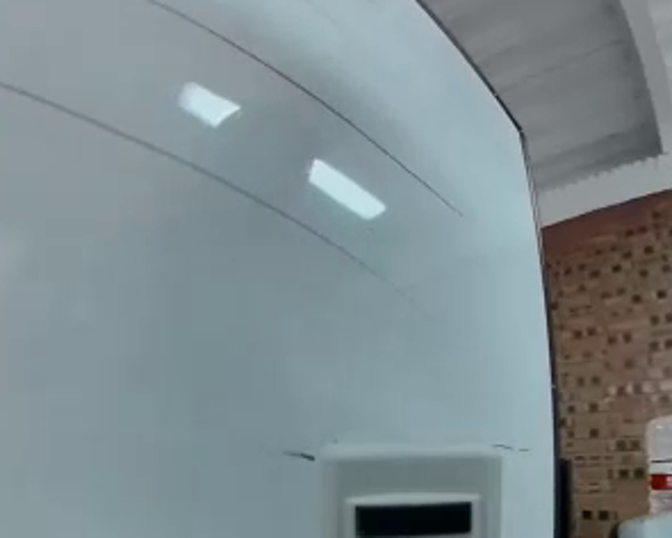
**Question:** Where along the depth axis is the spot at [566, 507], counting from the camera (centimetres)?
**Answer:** 29.7

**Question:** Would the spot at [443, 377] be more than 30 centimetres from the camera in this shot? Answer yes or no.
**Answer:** No

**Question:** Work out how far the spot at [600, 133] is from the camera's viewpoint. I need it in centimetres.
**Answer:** 180.0

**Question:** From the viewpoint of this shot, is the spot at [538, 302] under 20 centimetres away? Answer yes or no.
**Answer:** No

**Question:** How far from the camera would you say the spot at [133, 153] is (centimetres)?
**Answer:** 14.9

